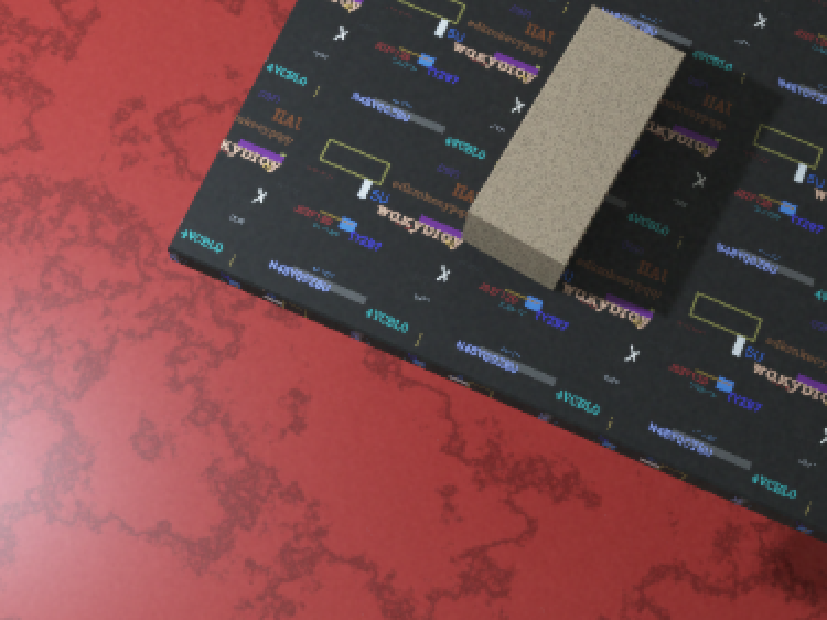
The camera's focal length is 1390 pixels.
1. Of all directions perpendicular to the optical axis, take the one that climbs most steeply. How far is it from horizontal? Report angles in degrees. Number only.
17
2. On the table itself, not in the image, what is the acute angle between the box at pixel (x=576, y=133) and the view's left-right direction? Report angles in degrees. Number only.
60
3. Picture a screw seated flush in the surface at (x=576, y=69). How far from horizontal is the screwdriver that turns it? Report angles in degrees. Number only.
90
